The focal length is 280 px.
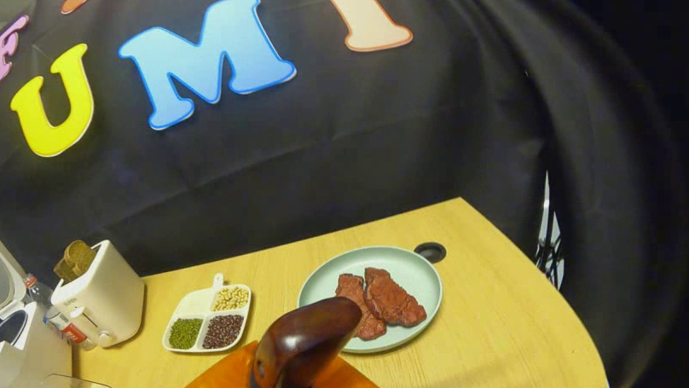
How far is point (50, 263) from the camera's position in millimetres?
466

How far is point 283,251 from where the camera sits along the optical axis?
0.536 metres

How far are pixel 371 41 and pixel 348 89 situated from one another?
0.480 ft

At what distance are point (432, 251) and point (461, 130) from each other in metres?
0.351

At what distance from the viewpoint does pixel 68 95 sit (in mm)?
373

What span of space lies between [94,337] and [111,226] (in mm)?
373

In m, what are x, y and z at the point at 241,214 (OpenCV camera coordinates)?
(-0.241, 0.053, 0.610)

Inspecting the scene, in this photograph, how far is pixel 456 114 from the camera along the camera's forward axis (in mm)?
592

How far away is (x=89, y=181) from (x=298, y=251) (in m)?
0.582

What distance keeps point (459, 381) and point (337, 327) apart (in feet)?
0.900

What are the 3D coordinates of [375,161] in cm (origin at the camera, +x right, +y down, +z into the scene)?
(7.3, -8.4, 62.3)

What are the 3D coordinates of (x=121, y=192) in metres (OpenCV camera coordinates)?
(-0.545, -0.025, 0.514)

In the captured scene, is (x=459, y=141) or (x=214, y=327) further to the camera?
(x=459, y=141)

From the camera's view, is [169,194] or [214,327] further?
[169,194]

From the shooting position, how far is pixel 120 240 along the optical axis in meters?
0.545

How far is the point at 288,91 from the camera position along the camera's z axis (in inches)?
21.29

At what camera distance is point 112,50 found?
0.390 m

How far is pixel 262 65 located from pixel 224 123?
0.169 meters

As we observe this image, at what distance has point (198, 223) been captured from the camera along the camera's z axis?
593mm

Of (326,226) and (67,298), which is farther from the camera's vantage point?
(326,226)

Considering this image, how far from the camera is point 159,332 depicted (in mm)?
347
